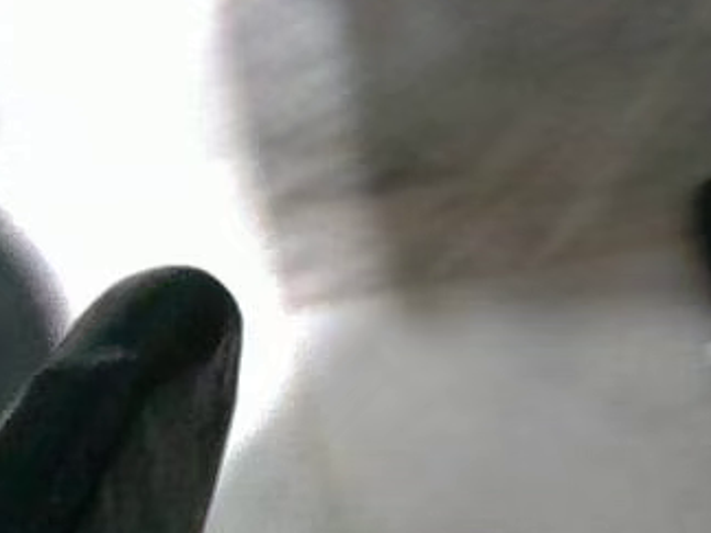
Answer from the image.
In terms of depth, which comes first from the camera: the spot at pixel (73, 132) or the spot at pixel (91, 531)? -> spot at pixel (91, 531)
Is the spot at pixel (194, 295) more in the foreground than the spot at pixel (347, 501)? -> yep
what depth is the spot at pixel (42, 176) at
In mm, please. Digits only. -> 754
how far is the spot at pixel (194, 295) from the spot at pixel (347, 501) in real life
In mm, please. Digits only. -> 654
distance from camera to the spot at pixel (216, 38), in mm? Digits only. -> 668
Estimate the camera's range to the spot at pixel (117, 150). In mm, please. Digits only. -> 718
